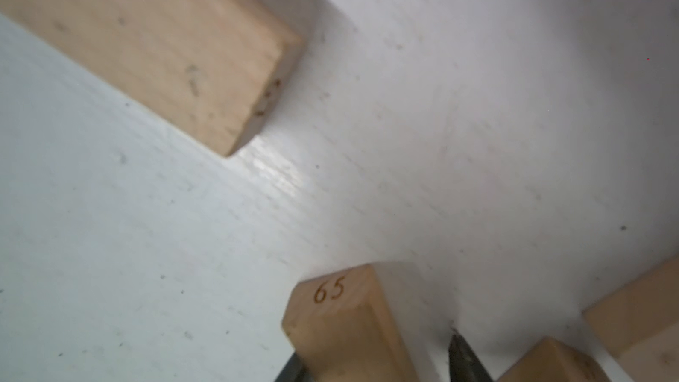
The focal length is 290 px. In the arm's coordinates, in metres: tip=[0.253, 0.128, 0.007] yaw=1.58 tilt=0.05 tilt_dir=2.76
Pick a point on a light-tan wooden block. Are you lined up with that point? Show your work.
Light-tan wooden block: pixel (126, 0)
Going straight down, the gripper lands at: (378, 353)
Gap right in the image ≈ -0.041 m
Gap up in the image ≈ 0.091 m
Image right, in the arm's axes = (cos(yaw), sin(yaw)) = (cos(1.58), sin(1.58)) = (-0.009, 1.000)
Image up, in the arm's axes = (-sin(yaw), cos(yaw)) = (-1.000, -0.009)
Move = gap right * image right + gap up * image up = -0.041 * (-0.009, 1.000) + 0.091 * (-1.000, -0.009) = (-0.091, -0.042) m
New position = tip + move = (0.253, 0.128) + (-0.091, -0.042) = (0.162, 0.086) m
Length of the move = sqrt((-0.091)^2 + (-0.042)^2) = 0.100 m
Lined up (within 0.02 m)? 0.100 >= 0.02, so no
